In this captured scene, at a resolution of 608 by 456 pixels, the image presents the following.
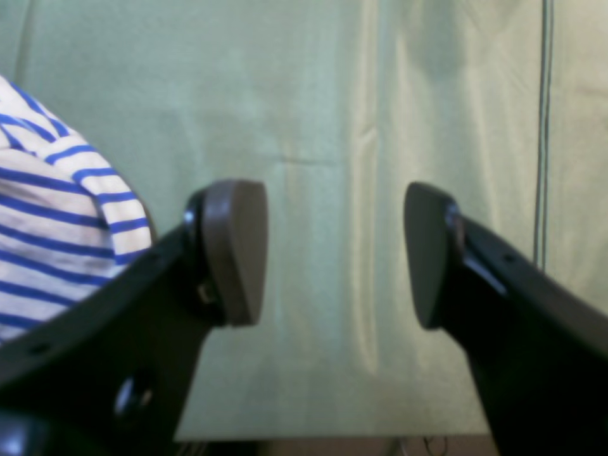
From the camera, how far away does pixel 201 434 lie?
218mm

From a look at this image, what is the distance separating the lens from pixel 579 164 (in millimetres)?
244

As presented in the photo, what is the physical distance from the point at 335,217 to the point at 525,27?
21.3 cm

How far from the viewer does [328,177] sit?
9.52 inches

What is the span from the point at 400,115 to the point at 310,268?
128mm

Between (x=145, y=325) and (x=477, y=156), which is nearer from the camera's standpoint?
(x=145, y=325)

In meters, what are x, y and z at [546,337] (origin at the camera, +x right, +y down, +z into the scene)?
(0.042, 0.019, 0.056)

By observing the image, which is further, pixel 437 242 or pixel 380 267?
pixel 380 267

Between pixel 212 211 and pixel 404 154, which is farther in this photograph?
pixel 404 154

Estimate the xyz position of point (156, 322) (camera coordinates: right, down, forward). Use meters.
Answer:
(-0.030, 0.019, 0.074)

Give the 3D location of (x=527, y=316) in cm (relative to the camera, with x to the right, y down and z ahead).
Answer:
(4.1, 1.6, 6.0)

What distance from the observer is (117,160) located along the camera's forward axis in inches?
9.44

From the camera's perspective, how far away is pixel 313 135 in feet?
0.806

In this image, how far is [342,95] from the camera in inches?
9.82

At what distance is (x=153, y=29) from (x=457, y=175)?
0.780ft

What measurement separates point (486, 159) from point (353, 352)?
0.550 feet

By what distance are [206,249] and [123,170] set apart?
0.617 feet

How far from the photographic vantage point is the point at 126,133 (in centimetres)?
24.2

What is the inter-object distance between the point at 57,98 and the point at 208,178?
112 mm

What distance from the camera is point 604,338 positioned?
0.051 meters

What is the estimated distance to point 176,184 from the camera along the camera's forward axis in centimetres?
23.9
